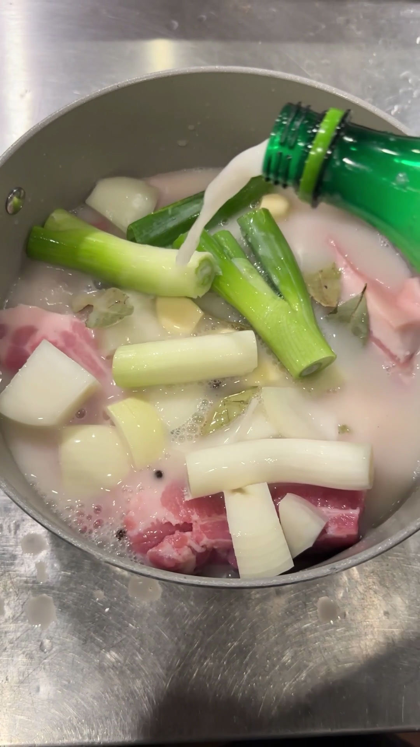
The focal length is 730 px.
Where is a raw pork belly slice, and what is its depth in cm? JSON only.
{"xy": [209, 525], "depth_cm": 31.8}
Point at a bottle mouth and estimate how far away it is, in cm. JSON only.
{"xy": [302, 148], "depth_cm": 26.6}
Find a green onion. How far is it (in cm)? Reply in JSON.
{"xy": [119, 258], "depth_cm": 36.3}
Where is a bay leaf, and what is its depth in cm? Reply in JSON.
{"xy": [103, 307], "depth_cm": 35.9}
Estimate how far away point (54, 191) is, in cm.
37.9
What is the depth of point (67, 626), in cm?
33.2
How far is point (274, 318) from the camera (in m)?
0.35
